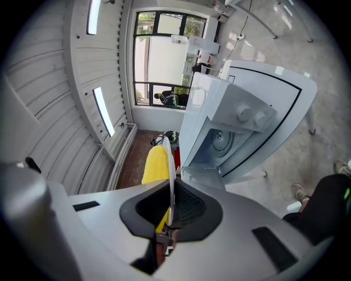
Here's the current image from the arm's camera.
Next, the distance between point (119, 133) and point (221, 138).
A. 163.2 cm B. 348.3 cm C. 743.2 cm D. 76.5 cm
B.
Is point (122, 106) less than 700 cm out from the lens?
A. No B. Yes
B.
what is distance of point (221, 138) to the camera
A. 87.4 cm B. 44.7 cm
B.
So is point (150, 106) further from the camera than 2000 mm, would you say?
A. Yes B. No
A.
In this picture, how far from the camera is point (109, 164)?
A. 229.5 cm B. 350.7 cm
A.
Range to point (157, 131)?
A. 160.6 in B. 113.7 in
A.
